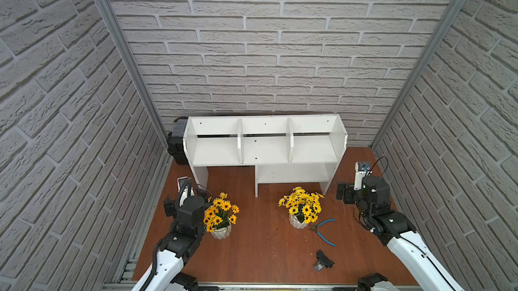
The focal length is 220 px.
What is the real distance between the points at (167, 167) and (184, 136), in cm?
47.5
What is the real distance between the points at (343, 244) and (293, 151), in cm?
44.7
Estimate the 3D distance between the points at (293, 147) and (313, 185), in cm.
37.2
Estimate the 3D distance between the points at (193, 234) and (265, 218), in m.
0.415
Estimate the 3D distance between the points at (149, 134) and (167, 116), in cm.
14.0
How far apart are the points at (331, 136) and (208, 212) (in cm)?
58.2
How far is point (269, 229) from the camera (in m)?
0.923
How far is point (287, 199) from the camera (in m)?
0.846
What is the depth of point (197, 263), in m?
0.834
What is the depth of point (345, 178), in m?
1.101
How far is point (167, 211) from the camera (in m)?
0.698
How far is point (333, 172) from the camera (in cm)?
89.8
